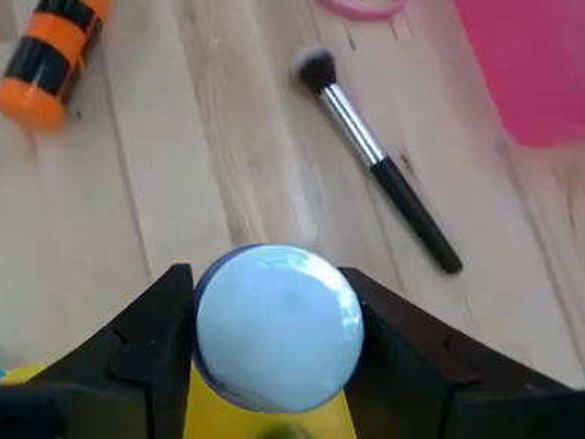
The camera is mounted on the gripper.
proximity winner point (426, 52) vs point (110, 316) ... point (110, 316)
range delta point (518, 304) minus point (173, 301) (m) ... 0.19
depth reading for point (70, 25) (m) ... 0.23
nearest pick (point (418, 37), point (151, 421)) ... point (151, 421)
spatial distance point (518, 304) to point (70, 25) (m) ... 0.27
measured distance point (426, 52) to point (173, 301) (m) ... 0.26
